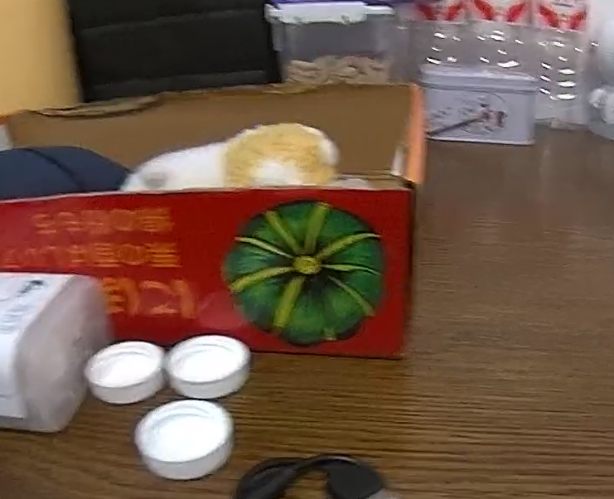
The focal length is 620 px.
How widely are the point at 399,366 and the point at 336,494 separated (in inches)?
2.95

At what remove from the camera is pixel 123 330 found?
25.0cm

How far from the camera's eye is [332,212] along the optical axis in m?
0.213

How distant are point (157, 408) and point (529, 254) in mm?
216

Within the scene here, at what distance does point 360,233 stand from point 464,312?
3.30 inches

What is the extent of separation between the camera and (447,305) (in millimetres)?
278

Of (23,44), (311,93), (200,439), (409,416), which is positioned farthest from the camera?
(23,44)

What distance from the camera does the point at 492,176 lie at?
1.492 feet

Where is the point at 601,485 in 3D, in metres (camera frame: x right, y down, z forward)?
(0.096, 0.071, 0.171)

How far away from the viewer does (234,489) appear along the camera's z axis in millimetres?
172

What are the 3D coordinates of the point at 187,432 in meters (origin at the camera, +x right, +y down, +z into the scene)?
(-0.038, 0.058, 0.189)

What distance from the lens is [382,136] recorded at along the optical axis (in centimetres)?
42.6

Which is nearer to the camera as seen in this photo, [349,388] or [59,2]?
[349,388]

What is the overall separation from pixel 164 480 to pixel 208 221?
0.092m

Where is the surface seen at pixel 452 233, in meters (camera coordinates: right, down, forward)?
(0.085, -0.011, 0.355)

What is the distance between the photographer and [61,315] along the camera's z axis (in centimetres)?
21.1

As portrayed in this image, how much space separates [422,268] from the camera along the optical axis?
0.313 m

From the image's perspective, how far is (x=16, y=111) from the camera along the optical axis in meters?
0.492

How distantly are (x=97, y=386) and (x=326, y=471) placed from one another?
0.094 metres

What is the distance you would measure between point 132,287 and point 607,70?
0.549m

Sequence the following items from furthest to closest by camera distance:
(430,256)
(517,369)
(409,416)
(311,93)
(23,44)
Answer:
(23,44) → (311,93) → (430,256) → (517,369) → (409,416)

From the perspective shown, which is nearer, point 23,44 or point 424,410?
point 424,410

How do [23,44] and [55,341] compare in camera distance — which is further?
[23,44]
